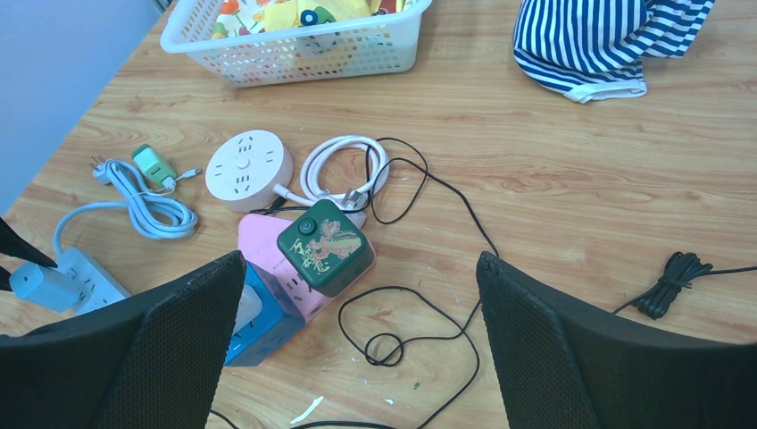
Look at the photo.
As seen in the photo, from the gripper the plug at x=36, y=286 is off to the left.
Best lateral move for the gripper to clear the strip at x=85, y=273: right.
